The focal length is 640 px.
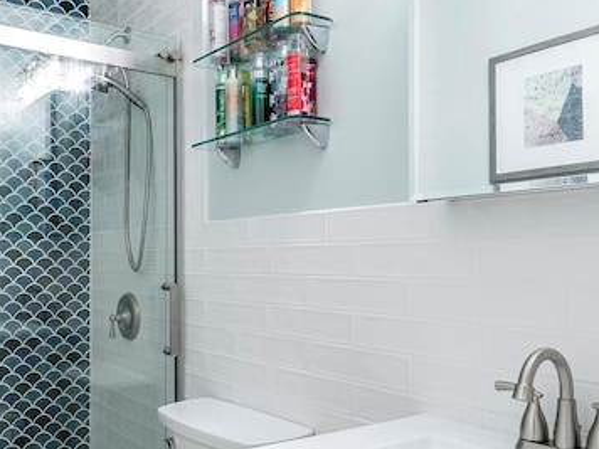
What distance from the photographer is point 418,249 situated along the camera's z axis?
4.61 feet

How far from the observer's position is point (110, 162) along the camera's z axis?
80.4 inches

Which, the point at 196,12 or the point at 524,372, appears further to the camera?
the point at 196,12

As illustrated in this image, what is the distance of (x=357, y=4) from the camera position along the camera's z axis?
1.61 m

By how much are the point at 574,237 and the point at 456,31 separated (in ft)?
1.48

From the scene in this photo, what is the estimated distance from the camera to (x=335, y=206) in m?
1.63

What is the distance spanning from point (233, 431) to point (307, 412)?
20 centimetres

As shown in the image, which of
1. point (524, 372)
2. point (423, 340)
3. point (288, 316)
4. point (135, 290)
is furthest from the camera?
point (135, 290)

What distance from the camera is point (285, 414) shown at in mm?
1709

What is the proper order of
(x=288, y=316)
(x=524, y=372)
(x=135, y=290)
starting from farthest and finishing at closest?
(x=135, y=290)
(x=288, y=316)
(x=524, y=372)

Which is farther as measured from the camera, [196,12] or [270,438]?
[196,12]

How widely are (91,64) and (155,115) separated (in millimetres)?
261

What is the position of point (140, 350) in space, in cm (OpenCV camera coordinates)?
(-52, 42, 206)

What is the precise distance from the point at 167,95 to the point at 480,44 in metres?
1.21

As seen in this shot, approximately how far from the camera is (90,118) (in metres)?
2.00

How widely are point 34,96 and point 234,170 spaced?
0.64 meters

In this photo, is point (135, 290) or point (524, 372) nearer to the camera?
point (524, 372)

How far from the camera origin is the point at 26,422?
5.89ft

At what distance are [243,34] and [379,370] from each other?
0.99 m

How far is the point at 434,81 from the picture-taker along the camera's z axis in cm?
134

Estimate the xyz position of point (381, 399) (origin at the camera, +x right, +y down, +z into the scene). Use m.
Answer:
(0.18, 0.40, 1.47)

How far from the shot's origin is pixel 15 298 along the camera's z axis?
1.80 m

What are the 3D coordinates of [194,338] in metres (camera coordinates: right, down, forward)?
(-0.35, 0.38, 2.09)
